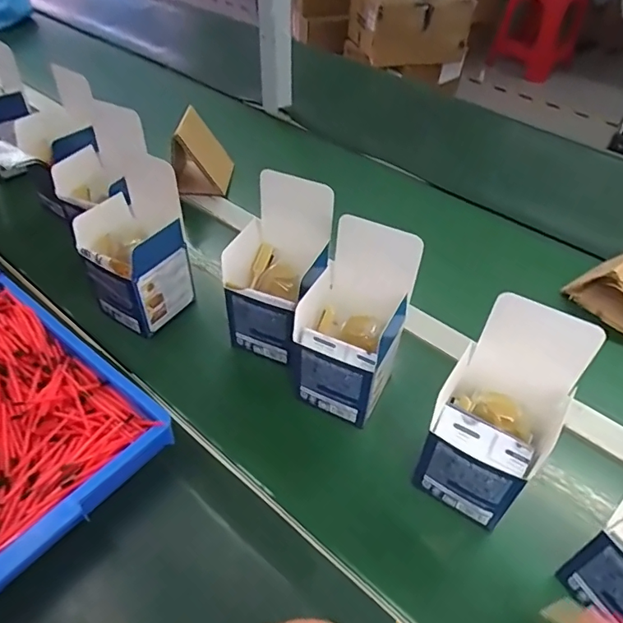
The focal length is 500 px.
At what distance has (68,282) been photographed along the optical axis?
575 millimetres

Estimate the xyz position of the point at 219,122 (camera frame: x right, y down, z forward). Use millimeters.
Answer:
(-156, -320, 851)

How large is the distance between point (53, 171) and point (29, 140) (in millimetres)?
128

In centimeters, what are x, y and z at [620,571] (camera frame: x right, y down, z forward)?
(21.5, 18.1, 34.8)

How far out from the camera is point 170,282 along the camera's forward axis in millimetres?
562

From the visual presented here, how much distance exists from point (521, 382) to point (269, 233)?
290 mm

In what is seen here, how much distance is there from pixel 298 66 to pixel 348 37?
1.64 meters

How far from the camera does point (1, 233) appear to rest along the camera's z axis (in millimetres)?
797

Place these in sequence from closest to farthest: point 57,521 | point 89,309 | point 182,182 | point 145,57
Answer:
point 57,521 < point 89,309 < point 182,182 < point 145,57

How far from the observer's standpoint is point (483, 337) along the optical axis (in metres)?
0.42

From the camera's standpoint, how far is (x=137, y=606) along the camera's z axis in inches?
16.71

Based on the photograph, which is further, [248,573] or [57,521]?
[248,573]

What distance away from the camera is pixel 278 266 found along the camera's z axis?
544mm

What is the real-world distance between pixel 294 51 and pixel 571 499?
2.819 feet

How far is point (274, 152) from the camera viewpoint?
0.93 metres

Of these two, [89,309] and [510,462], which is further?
[89,309]

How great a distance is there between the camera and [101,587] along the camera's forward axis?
41.7cm

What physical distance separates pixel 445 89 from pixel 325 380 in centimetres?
220.0

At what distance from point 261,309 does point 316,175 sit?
530 millimetres

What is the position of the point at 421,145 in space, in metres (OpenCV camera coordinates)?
(0.214, -0.325, 0.979)

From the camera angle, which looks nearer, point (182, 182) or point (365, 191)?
point (182, 182)

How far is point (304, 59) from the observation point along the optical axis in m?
0.97

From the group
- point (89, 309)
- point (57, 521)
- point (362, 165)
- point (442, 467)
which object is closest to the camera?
point (57, 521)
